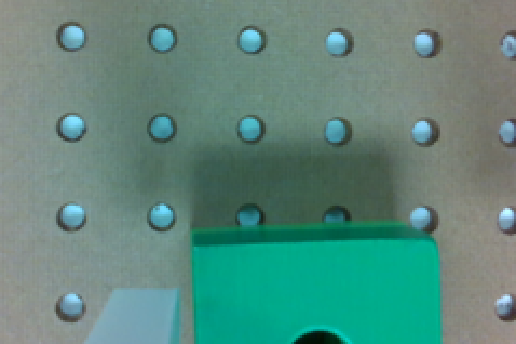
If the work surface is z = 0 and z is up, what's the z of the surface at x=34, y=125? 0.0 cm
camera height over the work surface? 18.7 cm
